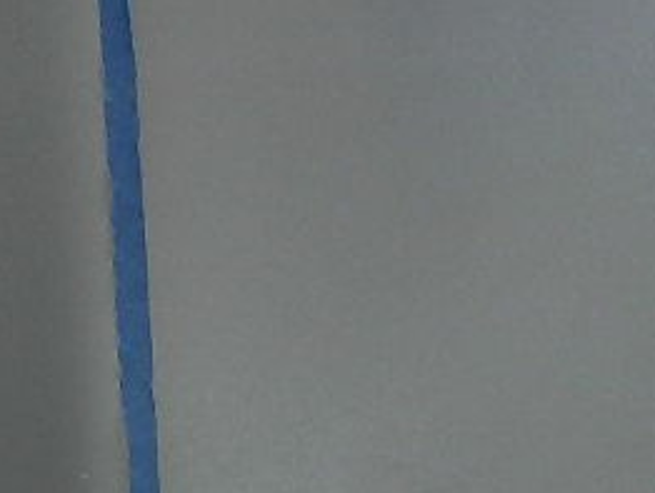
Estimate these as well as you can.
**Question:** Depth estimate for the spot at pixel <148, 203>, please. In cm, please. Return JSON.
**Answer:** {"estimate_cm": 34}

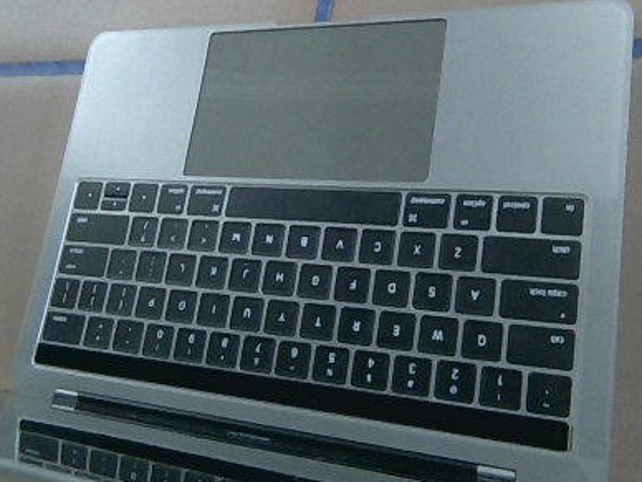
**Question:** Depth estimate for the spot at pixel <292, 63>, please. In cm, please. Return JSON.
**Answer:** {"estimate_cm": 40}

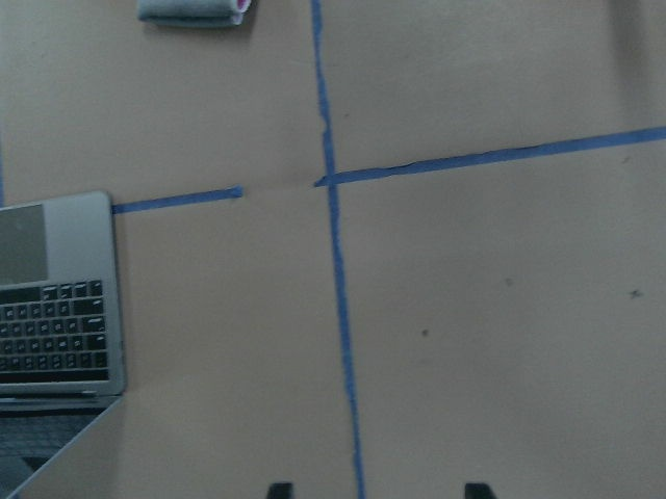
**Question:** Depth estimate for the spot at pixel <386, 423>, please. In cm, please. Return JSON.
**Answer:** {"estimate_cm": 42}

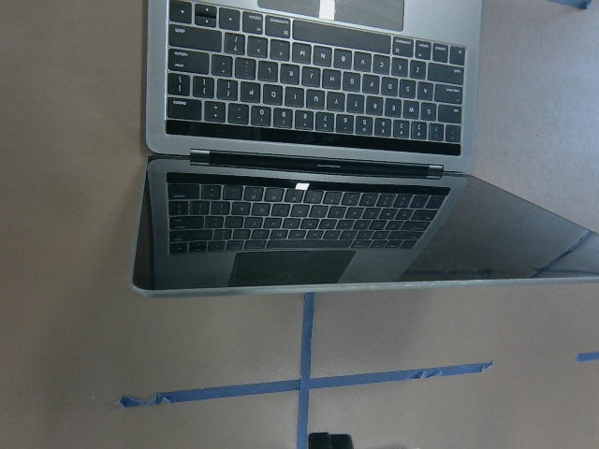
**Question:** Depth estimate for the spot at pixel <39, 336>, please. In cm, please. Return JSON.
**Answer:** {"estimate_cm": 33}

